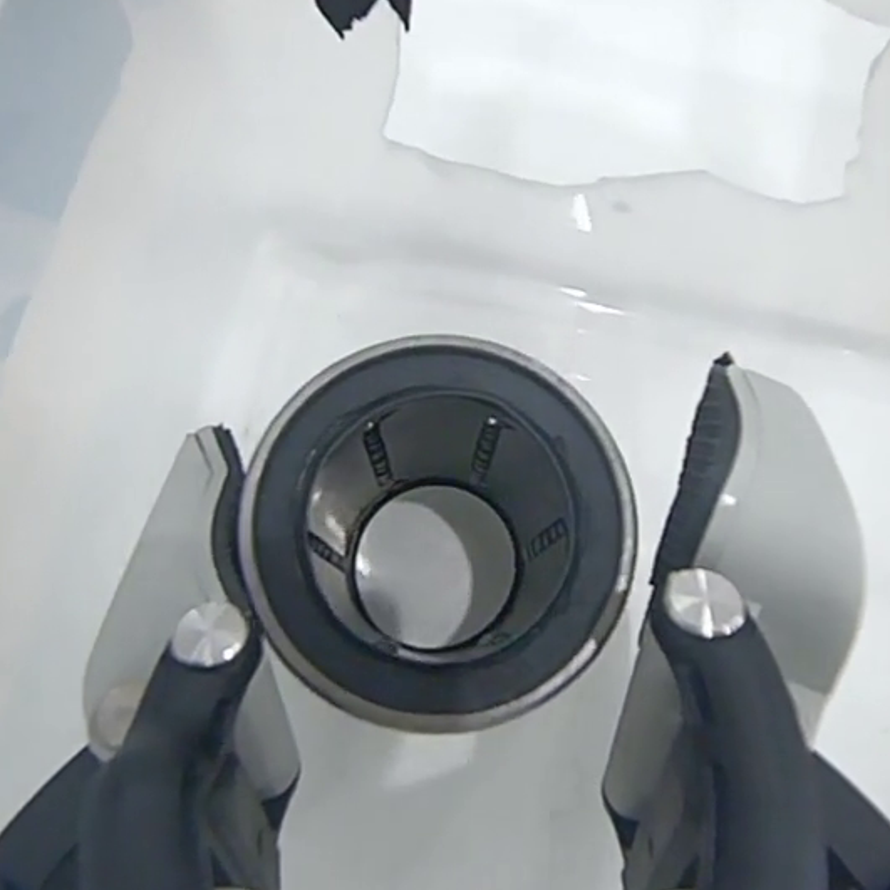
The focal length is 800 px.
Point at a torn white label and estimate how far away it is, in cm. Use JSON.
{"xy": [624, 61], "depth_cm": 12.1}
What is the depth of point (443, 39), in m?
0.12
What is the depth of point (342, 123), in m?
0.15
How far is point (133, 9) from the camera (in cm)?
12.1
